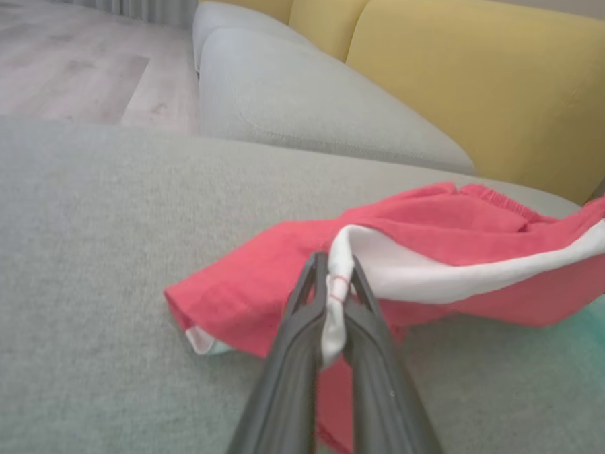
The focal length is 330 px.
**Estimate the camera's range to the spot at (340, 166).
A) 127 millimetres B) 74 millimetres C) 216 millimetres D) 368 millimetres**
D)

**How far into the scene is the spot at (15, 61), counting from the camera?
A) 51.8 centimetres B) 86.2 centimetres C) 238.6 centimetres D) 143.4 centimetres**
D)

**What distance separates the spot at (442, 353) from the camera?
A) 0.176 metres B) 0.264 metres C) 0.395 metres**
A)

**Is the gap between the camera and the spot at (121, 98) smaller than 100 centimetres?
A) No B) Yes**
A)

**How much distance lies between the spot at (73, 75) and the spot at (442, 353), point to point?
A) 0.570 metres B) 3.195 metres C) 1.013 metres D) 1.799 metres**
D)

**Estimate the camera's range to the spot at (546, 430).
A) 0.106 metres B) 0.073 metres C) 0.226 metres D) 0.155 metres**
D)

